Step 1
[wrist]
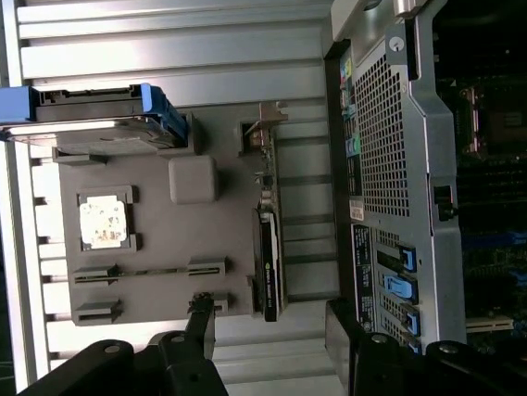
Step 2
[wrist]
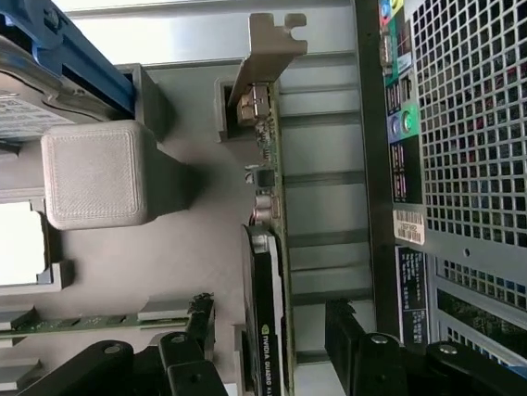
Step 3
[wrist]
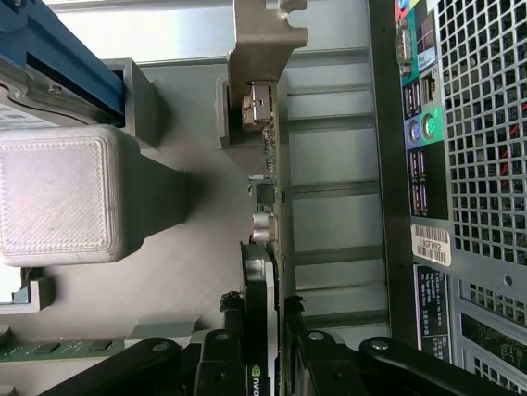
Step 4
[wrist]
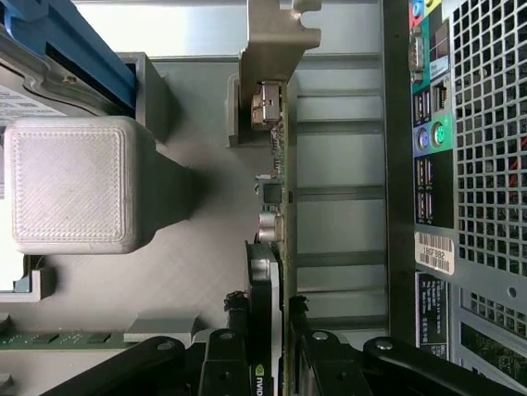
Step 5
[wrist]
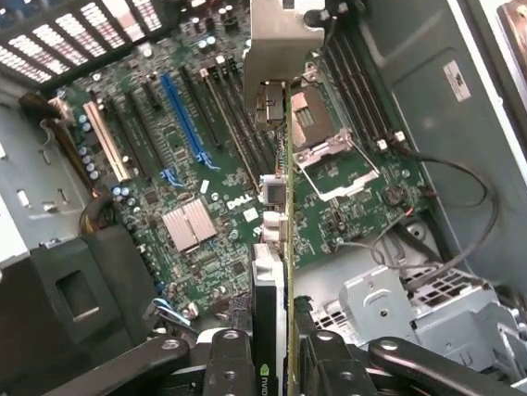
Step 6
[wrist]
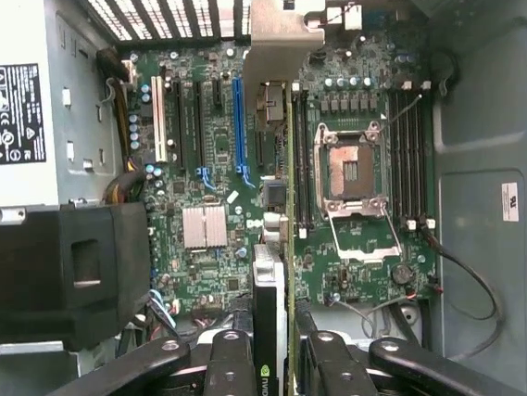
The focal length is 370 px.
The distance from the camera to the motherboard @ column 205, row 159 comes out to 37.9 cm.
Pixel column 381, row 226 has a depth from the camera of 39.3 cm.
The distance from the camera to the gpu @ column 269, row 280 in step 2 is 16.1 cm.
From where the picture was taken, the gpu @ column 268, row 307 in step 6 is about 12.5 cm away.
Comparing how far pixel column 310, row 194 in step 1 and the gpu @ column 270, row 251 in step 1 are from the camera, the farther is pixel column 310, row 194 in step 1.
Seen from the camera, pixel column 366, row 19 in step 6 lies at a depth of 38.0 cm.
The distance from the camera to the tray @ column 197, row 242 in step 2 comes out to 23.4 cm.
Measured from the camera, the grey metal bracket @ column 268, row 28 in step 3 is 11.1 cm away.
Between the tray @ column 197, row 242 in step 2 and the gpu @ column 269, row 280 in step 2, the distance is 8.6 cm.
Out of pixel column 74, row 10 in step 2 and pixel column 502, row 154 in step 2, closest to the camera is pixel column 502, row 154 in step 2.
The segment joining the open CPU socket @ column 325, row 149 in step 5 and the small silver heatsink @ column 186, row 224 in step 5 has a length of 16.3 cm.
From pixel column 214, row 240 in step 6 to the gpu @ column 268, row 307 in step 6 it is 25.8 cm.
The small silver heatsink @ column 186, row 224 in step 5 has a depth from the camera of 37.3 cm.
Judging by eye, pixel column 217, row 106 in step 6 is 37.9 cm from the camera.
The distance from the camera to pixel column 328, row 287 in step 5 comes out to 40.6 cm.
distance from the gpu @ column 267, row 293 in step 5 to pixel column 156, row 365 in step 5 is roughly 4.7 cm
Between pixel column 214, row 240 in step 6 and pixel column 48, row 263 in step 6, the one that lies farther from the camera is pixel column 214, row 240 in step 6.
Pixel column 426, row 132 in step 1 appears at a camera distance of 20.4 cm.
